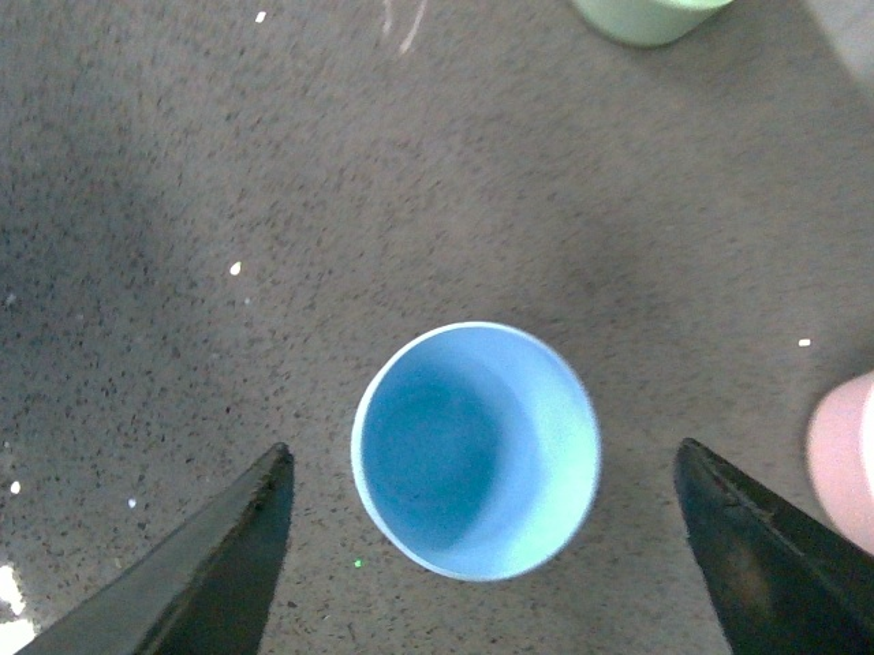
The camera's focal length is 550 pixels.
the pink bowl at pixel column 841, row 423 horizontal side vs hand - right
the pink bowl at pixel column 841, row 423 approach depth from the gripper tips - 14 centimetres
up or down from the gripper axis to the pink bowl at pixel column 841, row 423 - down
